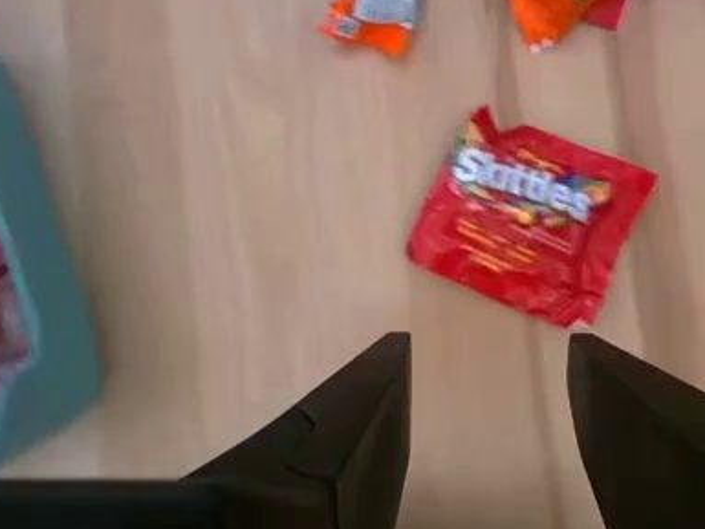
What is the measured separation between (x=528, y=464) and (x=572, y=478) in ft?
0.063

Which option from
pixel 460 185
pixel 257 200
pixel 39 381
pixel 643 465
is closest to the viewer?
pixel 643 465

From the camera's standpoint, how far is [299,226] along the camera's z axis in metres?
0.265

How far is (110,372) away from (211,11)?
0.544 ft

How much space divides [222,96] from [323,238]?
79 millimetres

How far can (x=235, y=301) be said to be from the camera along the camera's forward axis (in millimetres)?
269

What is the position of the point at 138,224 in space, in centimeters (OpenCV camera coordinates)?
(-9.3, -1.8, 27.9)

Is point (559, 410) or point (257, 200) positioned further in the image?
point (257, 200)

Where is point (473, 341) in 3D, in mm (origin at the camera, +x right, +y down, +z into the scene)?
(52, 33, 248)

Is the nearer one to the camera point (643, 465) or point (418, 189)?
point (643, 465)

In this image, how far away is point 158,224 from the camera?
27.7cm

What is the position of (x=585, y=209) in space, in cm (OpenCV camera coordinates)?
(9.5, -2.2, 23.0)

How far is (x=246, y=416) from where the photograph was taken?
0.265 metres

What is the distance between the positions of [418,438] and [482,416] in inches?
1.13

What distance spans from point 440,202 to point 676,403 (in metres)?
0.182

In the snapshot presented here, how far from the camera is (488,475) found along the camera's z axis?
244 mm

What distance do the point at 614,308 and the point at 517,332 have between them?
4.2cm

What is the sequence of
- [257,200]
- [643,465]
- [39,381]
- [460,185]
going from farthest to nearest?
[257,200]
[460,185]
[39,381]
[643,465]

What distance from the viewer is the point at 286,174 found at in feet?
0.875

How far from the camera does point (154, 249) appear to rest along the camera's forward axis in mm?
277

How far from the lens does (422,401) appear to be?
9.87 inches

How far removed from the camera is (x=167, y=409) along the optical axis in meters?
0.272

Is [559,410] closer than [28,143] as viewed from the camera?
Yes
